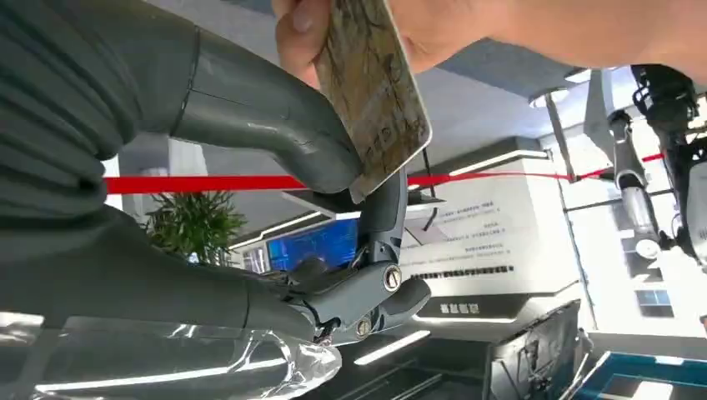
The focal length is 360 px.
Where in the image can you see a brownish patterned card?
(374, 92)

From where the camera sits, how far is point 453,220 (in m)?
6.347

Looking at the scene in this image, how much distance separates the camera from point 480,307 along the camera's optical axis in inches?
240.04

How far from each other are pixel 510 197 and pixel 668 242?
4.332 metres

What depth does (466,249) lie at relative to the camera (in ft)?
20.392

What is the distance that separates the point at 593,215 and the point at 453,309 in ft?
9.146

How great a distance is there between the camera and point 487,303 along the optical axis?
6001 millimetres

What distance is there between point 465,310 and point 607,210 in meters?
2.790

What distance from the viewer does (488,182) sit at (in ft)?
19.246

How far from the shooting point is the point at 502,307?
5.828 meters

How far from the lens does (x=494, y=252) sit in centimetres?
588.1

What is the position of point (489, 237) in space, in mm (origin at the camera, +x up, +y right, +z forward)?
(-582, 2236, 5923)

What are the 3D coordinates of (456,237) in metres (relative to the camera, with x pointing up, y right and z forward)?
(-0.607, 1.801, 6.335)

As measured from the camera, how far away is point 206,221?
276.9cm
